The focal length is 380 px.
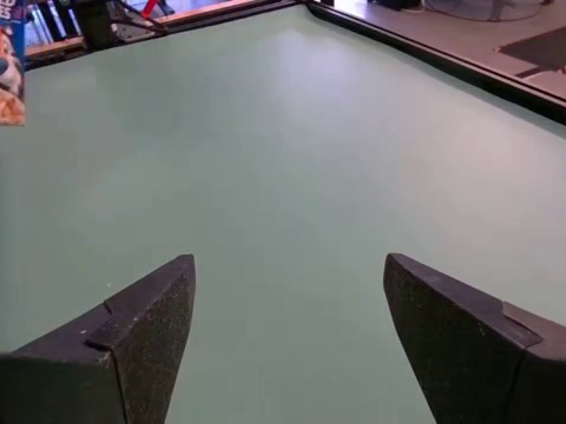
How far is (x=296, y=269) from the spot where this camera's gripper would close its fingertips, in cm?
17.6

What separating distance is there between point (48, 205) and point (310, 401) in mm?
298

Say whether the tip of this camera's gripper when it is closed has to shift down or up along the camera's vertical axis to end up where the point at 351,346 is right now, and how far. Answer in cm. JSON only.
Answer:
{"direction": "down", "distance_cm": 6.4}

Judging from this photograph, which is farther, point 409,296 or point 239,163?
point 239,163

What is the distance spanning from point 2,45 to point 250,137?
0.229m

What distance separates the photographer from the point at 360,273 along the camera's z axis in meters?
0.278

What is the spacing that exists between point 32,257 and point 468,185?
37.1 cm

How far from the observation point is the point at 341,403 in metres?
0.214

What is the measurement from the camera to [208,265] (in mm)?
292

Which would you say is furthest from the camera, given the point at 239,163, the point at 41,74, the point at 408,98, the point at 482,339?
the point at 41,74

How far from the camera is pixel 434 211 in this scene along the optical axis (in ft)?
1.044

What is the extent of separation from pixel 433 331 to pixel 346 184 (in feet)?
0.883

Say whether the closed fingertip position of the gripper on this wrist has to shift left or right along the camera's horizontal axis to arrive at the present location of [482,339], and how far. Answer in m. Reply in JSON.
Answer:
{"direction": "right", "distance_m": 0.032}

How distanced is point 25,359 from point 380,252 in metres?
0.271

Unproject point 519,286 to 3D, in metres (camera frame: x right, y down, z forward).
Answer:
(0.155, 0.049, 0.262)

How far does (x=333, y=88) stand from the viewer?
0.485m

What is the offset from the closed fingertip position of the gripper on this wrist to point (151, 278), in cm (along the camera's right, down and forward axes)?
(-3.5, -0.3, -2.3)

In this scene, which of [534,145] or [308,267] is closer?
[308,267]

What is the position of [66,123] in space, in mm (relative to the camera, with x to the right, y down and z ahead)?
(-273, -112, 475)

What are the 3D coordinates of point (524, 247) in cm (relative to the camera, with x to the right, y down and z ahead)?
(17.2, 2.6, 28.5)

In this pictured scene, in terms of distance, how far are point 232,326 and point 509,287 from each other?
0.602 ft

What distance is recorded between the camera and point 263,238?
0.308m

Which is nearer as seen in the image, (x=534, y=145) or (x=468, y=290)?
(x=468, y=290)

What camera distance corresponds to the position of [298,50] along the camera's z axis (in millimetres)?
589

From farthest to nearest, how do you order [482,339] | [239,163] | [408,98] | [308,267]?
[408,98] → [239,163] → [308,267] → [482,339]

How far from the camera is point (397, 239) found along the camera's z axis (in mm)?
298

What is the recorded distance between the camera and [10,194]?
1.230 feet
